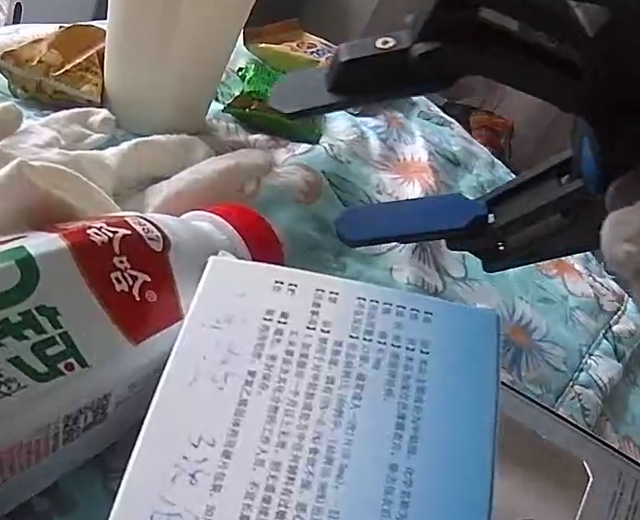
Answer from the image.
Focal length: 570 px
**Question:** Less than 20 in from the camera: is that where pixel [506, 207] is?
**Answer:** yes

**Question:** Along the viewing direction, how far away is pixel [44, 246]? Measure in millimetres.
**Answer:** It's about 110 mm away.

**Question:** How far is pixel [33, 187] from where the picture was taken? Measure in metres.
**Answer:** Depth: 0.129 m.

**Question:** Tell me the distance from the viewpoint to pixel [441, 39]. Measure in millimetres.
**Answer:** It's roughly 140 mm from the lens.

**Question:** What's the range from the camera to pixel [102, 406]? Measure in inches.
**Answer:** It's 4.3 in away.

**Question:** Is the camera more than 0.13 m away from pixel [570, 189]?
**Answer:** yes

